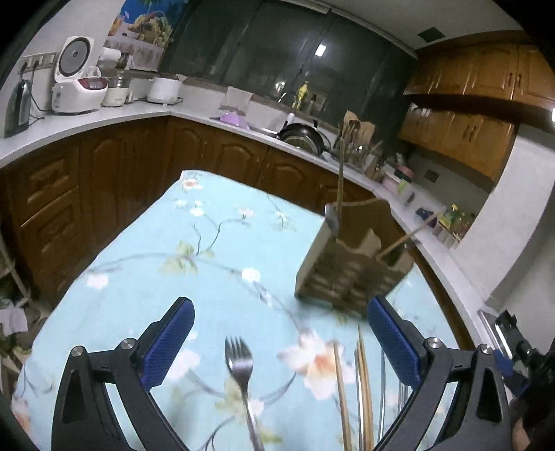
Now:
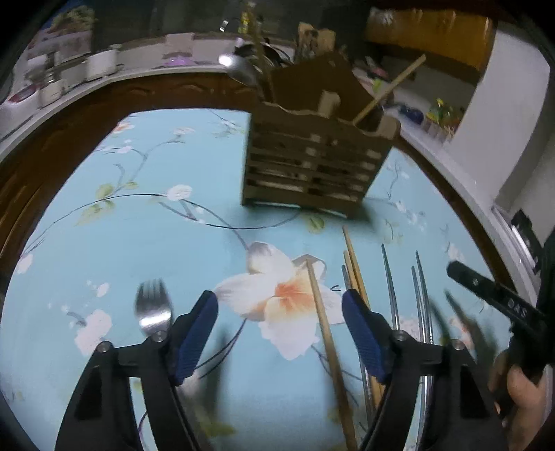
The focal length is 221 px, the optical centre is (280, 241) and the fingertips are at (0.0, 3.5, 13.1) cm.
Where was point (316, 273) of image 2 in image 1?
[339, 352]
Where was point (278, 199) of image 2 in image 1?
[320, 297]
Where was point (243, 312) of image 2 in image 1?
[294, 369]
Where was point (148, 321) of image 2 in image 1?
[238, 366]
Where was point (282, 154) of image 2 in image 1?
[332, 272]
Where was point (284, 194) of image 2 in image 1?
[325, 296]
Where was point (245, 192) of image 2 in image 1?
[301, 289]
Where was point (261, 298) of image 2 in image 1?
[305, 362]
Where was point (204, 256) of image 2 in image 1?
[270, 329]
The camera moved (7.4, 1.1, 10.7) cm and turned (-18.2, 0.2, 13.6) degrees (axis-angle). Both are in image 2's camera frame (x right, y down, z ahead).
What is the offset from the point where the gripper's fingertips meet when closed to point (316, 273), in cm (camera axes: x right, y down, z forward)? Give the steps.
In image 1: (339, 352)
Lens distortion: too large to triangulate
Estimated depth ≈ 21.2 cm
Right of the camera = (x − centre x) × depth / focal length = (316 − 280) × 21.2 / 221 = 3.5 cm
Down from the camera = (y − centre y) × depth / focal length = (273 − 241) × 21.2 / 221 = 3.1 cm
From the fingertips = (right, down, depth) − fingertips = (3.5, 3.1, 21.2) − (0.0, 3.5, 13.1) = (3.5, -0.4, 8.1) cm
Between the fingers? no
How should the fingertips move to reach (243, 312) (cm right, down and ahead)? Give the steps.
In image 1: (294, 369)
Lens distortion: too large to triangulate
Estimated depth ≈ 17.1 cm
Right of the camera ≈ -3.0 cm
Down from the camera ≈ 5.7 cm
From the fingertips = (right, down, depth) − fingertips = (-3.0, 5.7, 17.1) − (0.0, 3.5, 13.1) = (-3.0, 2.2, 4.0) cm
Between the fingers? no
